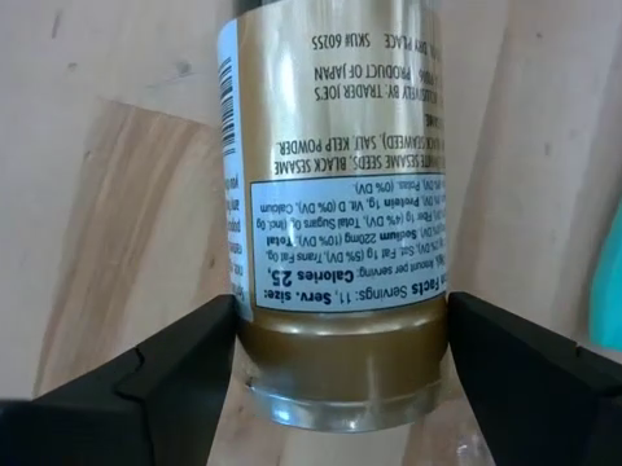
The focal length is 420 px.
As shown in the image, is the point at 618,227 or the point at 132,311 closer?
the point at 132,311

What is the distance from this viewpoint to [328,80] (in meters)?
0.089

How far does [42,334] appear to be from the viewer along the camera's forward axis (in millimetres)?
132

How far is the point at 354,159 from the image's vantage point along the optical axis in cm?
9.0

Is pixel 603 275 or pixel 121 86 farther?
pixel 603 275

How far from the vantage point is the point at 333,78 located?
0.089 meters

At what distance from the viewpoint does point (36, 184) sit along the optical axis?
0.424 ft

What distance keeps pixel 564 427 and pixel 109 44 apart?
152 millimetres

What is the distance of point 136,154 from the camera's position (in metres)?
0.134

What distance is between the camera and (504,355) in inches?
3.17

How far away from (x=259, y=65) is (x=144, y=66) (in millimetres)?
59

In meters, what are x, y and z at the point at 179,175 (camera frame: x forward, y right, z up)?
(0.137, -0.043, 0.019)

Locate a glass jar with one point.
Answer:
(341,194)

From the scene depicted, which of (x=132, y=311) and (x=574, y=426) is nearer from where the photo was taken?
(x=574, y=426)

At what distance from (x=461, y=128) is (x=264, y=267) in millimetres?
97

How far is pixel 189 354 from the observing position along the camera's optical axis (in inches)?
2.91

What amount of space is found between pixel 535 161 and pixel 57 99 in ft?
0.546

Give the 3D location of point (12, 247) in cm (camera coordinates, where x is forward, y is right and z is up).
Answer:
(12.9, -9.4, -0.5)
